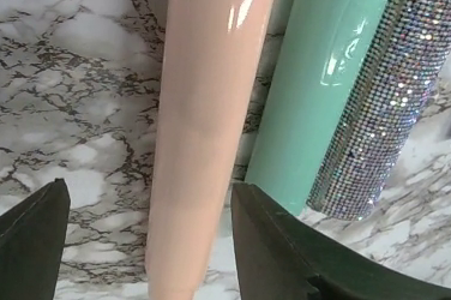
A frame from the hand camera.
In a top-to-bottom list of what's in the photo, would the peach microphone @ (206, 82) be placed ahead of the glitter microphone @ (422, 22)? no
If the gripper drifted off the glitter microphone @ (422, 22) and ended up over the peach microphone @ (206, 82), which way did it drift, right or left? left
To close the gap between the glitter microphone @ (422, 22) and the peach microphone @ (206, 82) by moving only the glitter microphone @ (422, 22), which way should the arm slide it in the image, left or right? left
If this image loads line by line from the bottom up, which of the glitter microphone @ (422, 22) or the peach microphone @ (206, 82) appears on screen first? the peach microphone
